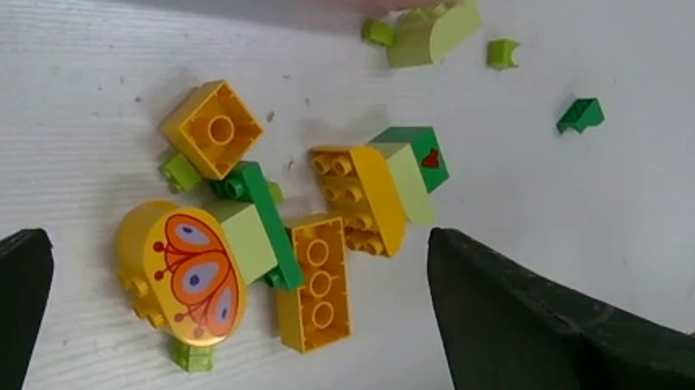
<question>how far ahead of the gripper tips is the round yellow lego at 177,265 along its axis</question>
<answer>0.054m</answer>
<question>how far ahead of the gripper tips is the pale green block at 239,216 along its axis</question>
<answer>0.079m</answer>
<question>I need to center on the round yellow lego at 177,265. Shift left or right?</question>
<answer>Left</answer>
